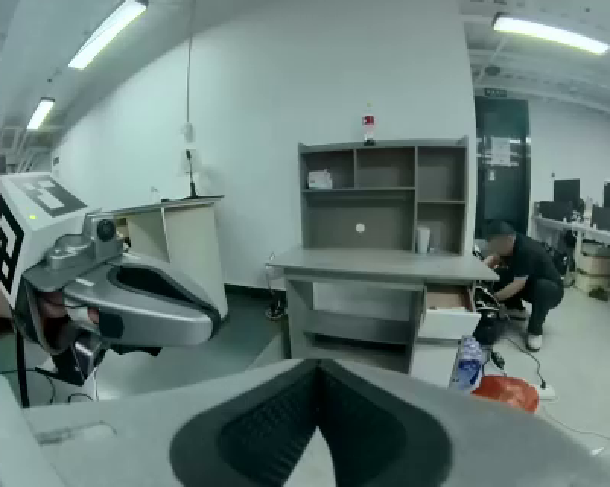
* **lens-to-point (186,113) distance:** 1.628 m.
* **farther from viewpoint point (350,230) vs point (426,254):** Point (350,230).
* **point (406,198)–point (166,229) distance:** 1.342 m.
